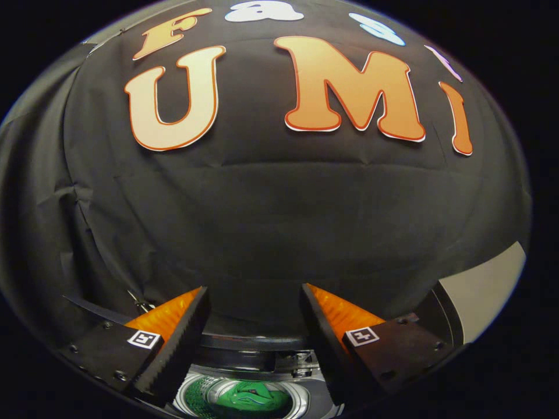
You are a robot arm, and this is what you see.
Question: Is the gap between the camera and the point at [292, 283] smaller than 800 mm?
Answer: yes

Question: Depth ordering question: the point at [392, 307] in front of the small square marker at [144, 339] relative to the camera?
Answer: no

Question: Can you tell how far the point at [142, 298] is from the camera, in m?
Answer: 0.605 m

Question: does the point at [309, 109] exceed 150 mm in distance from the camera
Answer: yes

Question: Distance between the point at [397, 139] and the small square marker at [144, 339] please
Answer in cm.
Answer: 53.6 cm

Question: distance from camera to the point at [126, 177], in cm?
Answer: 42.7 cm

